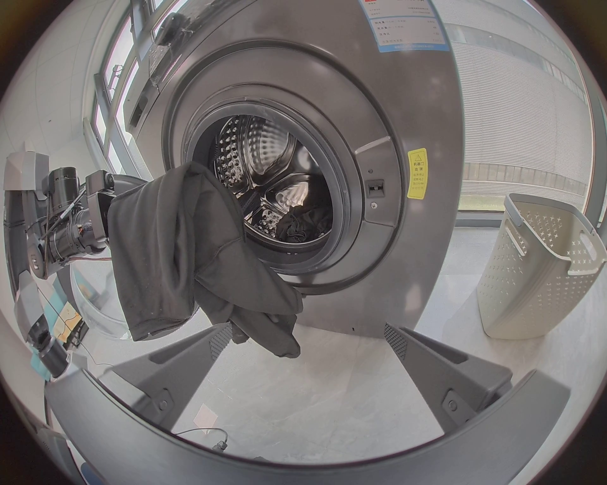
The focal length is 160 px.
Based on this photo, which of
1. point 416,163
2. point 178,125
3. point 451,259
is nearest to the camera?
point 416,163

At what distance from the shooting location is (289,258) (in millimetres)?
366

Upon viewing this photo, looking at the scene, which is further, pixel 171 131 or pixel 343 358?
pixel 343 358

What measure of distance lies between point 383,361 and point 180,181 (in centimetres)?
58.6

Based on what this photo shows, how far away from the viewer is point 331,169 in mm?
180

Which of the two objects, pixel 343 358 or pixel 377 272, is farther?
pixel 343 358

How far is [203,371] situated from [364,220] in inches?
8.59

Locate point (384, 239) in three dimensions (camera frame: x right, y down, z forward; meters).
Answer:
(0.110, -0.004, 0.212)

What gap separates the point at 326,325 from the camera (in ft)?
1.56

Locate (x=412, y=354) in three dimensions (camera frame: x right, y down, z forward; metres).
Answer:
(0.054, 0.057, 0.063)

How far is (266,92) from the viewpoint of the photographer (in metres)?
0.14

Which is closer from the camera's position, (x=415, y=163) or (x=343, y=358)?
(x=415, y=163)

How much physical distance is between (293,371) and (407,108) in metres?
0.63

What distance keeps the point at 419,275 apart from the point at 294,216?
0.31 m

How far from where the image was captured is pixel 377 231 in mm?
210

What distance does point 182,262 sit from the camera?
5.84 inches

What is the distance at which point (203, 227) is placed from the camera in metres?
0.18

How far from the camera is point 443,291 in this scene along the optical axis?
461mm

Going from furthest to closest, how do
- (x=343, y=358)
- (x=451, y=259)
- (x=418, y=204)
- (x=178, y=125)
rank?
1. (x=451, y=259)
2. (x=343, y=358)
3. (x=178, y=125)
4. (x=418, y=204)

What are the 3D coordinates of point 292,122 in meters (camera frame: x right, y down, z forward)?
(-0.013, -0.133, 0.156)

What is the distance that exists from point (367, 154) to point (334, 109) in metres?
0.06

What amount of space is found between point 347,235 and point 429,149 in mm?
150

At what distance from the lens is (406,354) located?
68 mm
